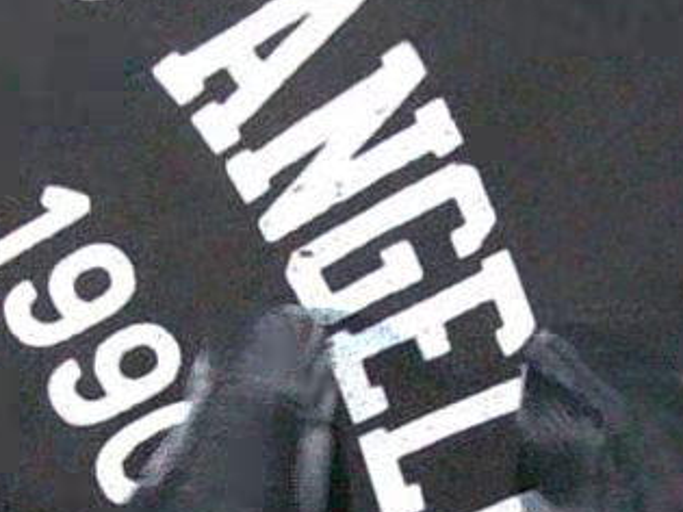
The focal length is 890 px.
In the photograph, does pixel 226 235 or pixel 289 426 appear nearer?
pixel 289 426

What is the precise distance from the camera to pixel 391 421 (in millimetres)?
105

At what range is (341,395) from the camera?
0.348 feet

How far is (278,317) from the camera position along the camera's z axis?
0.296 feet

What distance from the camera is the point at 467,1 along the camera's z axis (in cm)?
10.1

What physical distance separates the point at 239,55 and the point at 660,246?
56mm

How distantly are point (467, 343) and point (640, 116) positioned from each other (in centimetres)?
3.4

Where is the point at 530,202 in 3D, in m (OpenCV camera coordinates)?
(0.023, -0.006, 0.104)

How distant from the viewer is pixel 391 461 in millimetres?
105

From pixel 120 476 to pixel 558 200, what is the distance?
66 mm

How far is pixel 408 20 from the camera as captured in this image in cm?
10.2

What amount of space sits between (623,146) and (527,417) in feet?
0.113

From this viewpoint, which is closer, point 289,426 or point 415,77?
point 289,426

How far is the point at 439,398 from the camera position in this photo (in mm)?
105

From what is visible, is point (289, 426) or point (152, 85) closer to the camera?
point (289, 426)

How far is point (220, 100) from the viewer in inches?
4.27

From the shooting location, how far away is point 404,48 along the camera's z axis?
0.337ft

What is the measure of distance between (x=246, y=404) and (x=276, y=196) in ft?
0.133

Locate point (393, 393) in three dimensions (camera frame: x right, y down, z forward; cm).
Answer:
(0.6, 1.7, 10.6)

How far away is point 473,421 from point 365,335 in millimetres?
17

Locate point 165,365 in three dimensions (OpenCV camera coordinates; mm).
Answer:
(-23, 14, 113)
